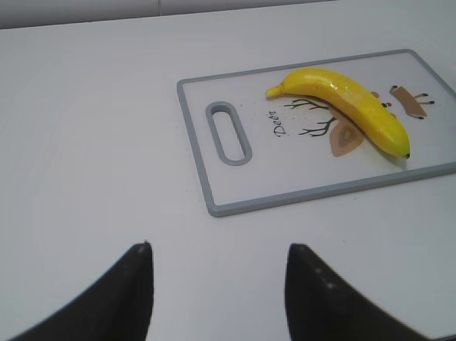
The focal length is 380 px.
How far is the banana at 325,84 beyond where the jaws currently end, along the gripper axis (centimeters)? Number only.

38.4

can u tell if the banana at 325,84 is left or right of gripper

right

